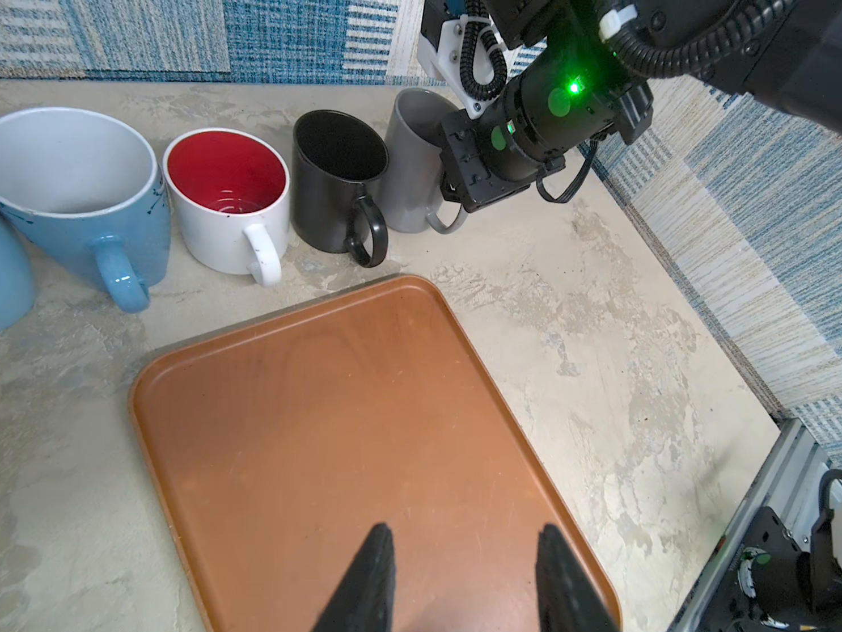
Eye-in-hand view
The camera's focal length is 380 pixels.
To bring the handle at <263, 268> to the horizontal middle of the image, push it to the right.
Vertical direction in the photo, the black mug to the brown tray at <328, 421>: down.
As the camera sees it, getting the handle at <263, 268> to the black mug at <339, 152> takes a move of 32mm to the right, 118mm up and 75mm forward.
